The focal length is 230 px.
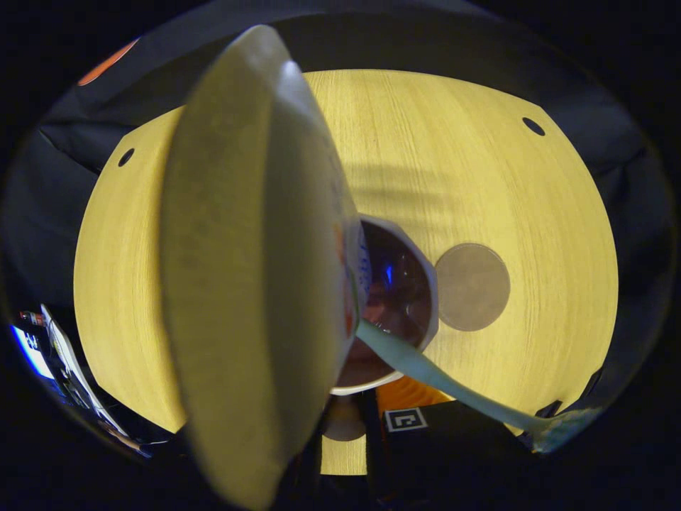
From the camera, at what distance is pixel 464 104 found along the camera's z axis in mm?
232

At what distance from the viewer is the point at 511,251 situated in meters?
0.192

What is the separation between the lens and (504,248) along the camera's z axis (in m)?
0.193

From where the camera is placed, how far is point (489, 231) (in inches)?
7.77
